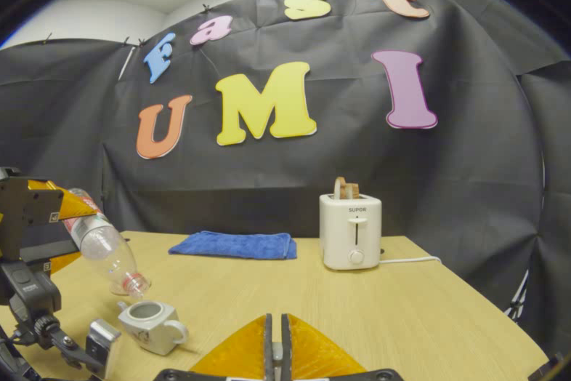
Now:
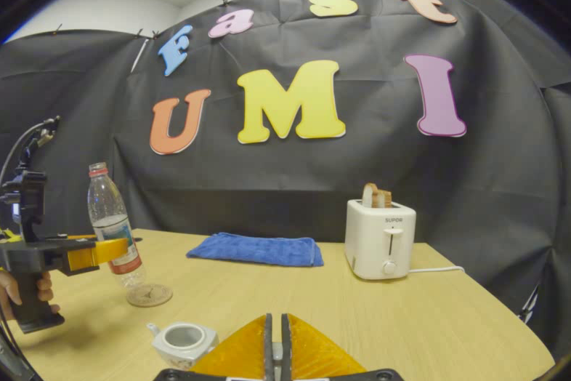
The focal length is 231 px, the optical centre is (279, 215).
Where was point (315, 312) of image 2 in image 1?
[279, 299]
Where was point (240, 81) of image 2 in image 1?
[218, 85]
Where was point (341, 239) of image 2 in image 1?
[316, 234]
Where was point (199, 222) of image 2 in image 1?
[182, 222]
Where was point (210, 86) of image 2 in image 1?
[191, 92]
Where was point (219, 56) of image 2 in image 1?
[200, 62]
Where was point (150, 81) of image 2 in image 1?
[136, 88]
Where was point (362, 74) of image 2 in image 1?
[332, 73]
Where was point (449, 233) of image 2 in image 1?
[426, 225]
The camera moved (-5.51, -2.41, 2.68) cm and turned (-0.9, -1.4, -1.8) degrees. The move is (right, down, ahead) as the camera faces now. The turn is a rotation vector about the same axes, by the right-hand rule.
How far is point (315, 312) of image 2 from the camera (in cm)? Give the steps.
Match in image 1: (279, 299)
Lens distortion: too large to triangulate
Estimated depth ≈ 34.6 cm
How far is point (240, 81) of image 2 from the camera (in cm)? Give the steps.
Match in image 1: (218, 85)
Lens distortion: too large to triangulate
Estimated depth ≈ 72.5 cm
